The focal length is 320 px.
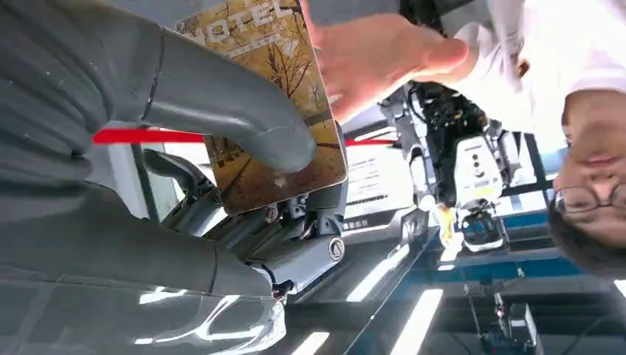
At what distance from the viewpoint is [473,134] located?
174.3 cm

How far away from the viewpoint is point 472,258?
12.605 ft

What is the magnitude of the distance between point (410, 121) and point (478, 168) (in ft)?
1.475

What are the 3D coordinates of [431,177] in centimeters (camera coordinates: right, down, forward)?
(68.1, -1.1, 183.9)

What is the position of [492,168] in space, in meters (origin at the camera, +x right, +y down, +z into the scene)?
(0.975, -0.059, 1.727)

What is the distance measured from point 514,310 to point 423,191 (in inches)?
33.02

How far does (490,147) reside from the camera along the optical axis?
5.676 feet

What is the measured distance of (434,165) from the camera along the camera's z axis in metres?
1.870

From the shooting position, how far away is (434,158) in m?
1.868

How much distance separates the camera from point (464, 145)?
1.739 meters

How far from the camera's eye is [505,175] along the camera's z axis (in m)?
1.810

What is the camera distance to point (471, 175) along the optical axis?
5.714 feet

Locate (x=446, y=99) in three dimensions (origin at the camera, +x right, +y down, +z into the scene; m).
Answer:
(0.750, -0.453, 1.795)

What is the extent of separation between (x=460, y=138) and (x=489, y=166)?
0.716ft

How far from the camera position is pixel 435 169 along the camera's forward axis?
1.863m
